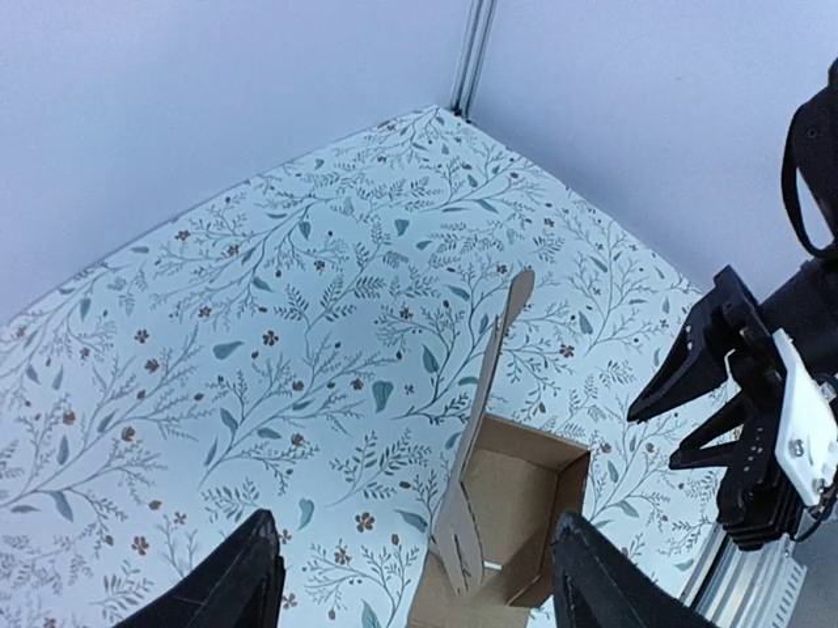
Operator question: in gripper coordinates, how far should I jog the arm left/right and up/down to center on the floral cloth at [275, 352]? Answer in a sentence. The in-plane displacement from the gripper axis to the floral cloth at [275, 352] amounts to 5.4 inches left and 5.1 inches down.
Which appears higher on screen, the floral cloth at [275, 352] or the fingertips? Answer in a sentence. The floral cloth at [275, 352] is higher in the picture.
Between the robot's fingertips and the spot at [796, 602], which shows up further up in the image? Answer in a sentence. The robot's fingertips are further up in the image.
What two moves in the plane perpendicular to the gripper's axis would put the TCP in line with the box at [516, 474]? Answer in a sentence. Aligning the claw with the box at [516, 474] in the end effector's frame takes 3.6 inches right and 8.3 inches down.
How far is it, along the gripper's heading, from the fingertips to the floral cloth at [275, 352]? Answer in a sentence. Projected onto the approach axis, the distance from the fingertips to the floral cloth at [275, 352] comes to 11.8 inches.
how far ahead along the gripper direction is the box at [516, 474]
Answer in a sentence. The forward offset of the box at [516, 474] from the gripper's fingertips along the tool axis is 8.7 inches.
